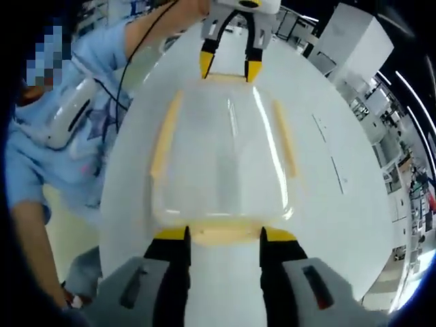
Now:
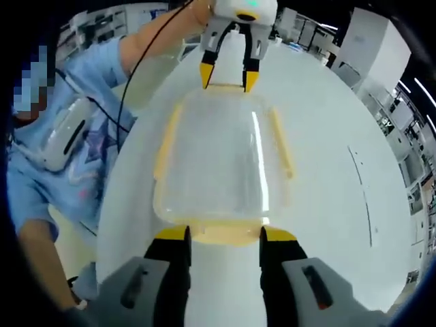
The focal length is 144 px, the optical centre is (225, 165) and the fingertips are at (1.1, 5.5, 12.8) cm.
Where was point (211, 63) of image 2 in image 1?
[212, 52]
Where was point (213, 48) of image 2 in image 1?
[214, 36]
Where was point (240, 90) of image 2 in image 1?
[241, 80]
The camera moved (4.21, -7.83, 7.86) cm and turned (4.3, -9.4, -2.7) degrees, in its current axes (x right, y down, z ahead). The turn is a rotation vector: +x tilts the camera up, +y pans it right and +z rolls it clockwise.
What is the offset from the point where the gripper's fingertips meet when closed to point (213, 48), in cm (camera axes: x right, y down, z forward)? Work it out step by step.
Same point in image 1: (214, 36)
Lens distortion: large, but it has little effect on this depth
With the camera's turn undone = (214, 36) rotated by (-4.3, 9.4, 2.7) degrees = (243, 54)
Disparity in x = 243 - 213 = 30 px
Pixels from centre = 243 - 225 = 18 px
Depth = (focal length * move right - pixels from centre * move ahead) / disparity = (144 * 4.21 - 18 * 7.86) / 30 = (606.24 - 141.48) / 30 = 464.76 / 30 = 15.5 cm
Right of the camera ≈ -1.8 cm
Down from the camera ≈ -16.7 cm
From the fingertips = (right, down, depth) - fingertips = (-1.8, -16.7, 15.5) - (1.1, 5.5, 12.8) = (-2.9, -22.2, 2.7) cm
Would closing now pinch that exact spot? no
